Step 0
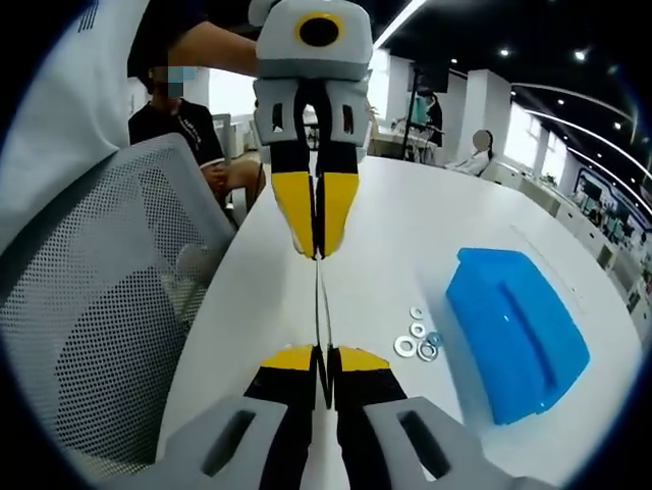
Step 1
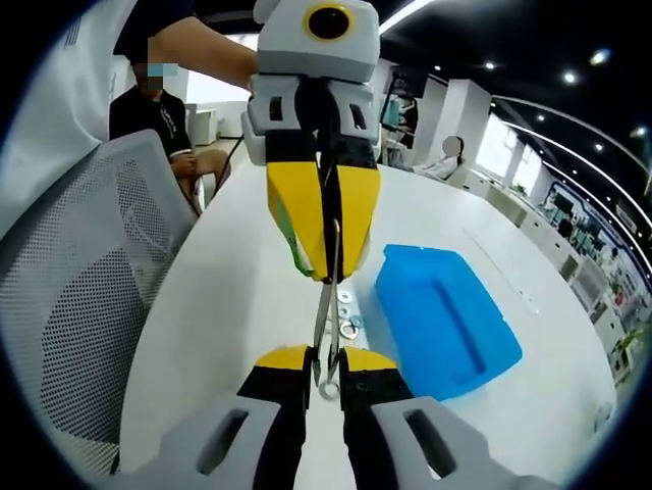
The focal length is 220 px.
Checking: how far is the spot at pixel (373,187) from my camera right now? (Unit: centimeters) 8.9 cm
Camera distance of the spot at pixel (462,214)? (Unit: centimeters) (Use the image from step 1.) 56.6 cm
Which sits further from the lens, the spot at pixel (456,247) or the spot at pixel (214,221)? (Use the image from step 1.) the spot at pixel (456,247)
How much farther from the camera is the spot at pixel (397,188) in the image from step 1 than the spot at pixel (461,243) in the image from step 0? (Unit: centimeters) 30.4 cm
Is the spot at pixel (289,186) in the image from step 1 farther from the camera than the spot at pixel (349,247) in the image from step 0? no
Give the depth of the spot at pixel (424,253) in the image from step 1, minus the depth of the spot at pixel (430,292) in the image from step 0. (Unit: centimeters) 3.6 cm
